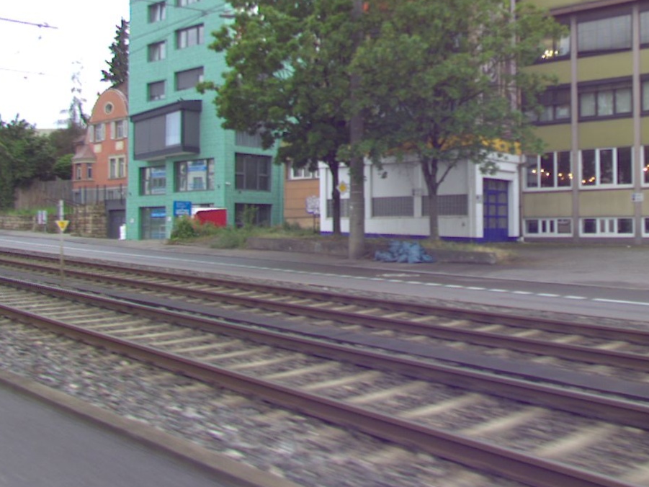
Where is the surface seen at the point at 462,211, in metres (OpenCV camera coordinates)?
(6.53, -1.48, 33.45)

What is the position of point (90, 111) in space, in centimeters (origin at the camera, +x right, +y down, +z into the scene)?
(-2377, -1337, 7808)

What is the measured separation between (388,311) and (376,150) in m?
13.3

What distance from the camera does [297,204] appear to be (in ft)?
154

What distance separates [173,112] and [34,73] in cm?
2568

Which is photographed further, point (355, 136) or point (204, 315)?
point (355, 136)

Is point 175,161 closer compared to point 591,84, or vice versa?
point 591,84

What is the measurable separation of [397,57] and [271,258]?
33.5 feet

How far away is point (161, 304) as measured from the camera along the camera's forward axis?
12.9 m

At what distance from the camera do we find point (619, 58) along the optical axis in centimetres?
3223

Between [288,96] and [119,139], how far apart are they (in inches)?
1640

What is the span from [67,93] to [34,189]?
494 inches

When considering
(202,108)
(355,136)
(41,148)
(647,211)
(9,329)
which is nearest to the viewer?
(9,329)

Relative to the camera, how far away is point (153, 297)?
13861mm

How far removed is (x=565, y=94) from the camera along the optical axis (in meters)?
34.2

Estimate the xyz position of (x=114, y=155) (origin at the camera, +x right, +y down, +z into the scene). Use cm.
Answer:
(-1836, -768, 6714)

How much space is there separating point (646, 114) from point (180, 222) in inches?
1002

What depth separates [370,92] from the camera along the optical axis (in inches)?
1039

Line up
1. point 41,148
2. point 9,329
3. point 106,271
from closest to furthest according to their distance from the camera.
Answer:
1. point 9,329
2. point 106,271
3. point 41,148

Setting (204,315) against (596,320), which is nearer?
(596,320)

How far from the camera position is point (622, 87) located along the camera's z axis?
32.1m

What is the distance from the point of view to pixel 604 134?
3278cm

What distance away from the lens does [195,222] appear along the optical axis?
43.0m
